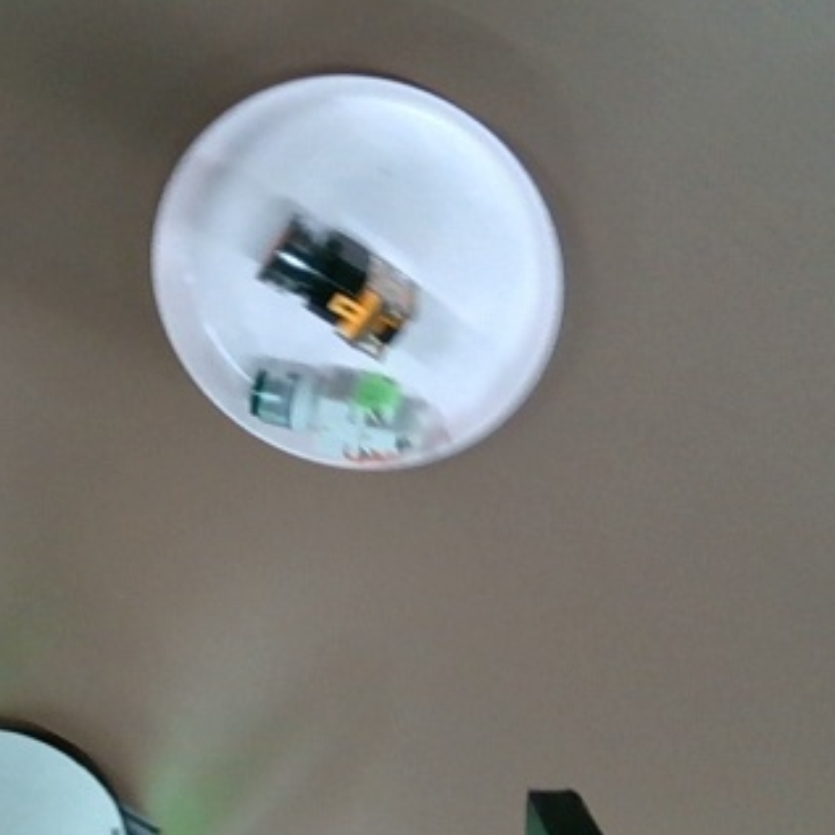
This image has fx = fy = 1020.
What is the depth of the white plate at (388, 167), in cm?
46.2
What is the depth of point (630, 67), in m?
0.41
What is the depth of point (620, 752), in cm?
57.4
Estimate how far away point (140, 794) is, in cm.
68.8
